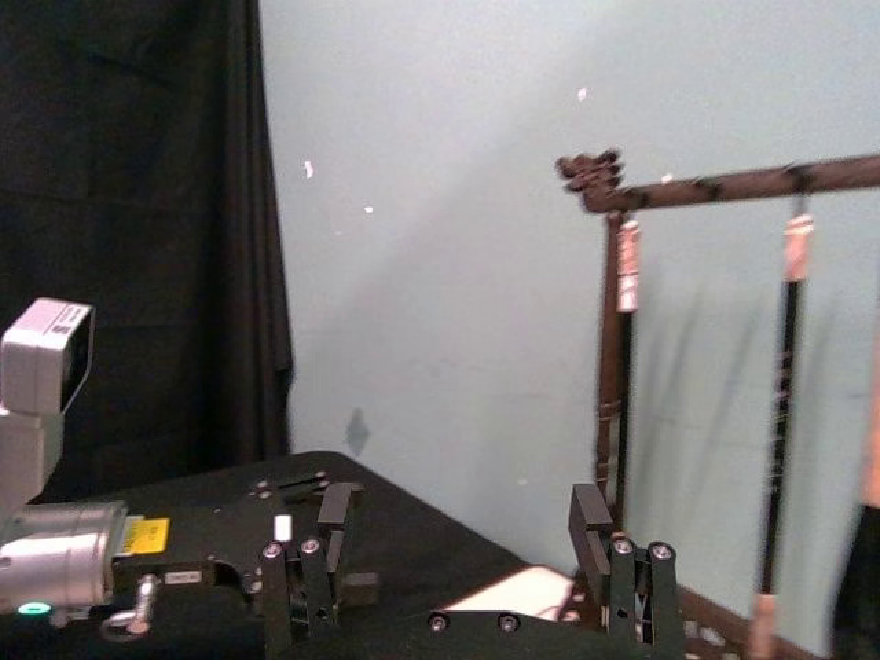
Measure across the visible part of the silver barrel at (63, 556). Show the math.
True size ≈ 5.4 cm
Endpoints: (63, 503), (63, 608)
Size in the image = 608 - 503 = 105 px
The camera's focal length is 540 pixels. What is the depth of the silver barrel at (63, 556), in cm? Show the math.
Depth = focal length · true size / size in the image = 540 · 5.4 / 105 = 27.8 cm
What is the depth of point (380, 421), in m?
0.772
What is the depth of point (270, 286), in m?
0.907
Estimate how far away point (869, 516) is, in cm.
26.1
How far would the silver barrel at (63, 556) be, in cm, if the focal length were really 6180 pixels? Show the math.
Depth = focal length · true size / size in the image = 6180 · 5.4 / 105 = 317.8 cm
